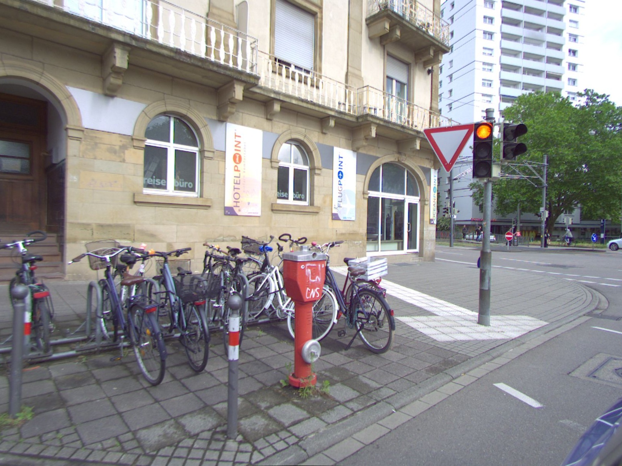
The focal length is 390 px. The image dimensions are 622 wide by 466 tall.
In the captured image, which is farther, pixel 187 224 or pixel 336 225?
pixel 336 225

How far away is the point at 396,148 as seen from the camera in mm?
14314

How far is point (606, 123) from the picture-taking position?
171ft

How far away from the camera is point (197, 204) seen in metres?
8.94

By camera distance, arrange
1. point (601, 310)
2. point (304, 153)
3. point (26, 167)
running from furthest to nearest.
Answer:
point (304, 153), point (26, 167), point (601, 310)

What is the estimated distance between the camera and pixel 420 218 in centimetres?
1592

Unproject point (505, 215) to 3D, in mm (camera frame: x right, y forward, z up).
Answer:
(35285, 71423, 3007)

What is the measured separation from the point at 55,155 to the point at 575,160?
5803 cm

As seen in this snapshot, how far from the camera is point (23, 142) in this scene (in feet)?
29.2

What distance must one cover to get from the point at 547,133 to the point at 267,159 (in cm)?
5080

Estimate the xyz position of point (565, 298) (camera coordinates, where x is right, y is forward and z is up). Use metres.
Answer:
(5.60, 8.71, -1.40)

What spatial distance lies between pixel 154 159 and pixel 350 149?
19.6 ft

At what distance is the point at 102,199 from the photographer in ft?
24.9

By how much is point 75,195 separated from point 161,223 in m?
1.74

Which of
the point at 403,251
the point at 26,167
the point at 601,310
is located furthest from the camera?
the point at 403,251

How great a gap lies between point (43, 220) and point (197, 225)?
3.83 metres

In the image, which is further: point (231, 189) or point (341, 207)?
point (341, 207)

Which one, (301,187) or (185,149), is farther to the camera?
(301,187)

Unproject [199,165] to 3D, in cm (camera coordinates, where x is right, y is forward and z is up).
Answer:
(-269, 919, 156)

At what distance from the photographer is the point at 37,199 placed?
9.10m

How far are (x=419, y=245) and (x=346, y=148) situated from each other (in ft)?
18.9

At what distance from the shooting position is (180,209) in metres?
8.70

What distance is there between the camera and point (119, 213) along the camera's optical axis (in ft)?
25.6
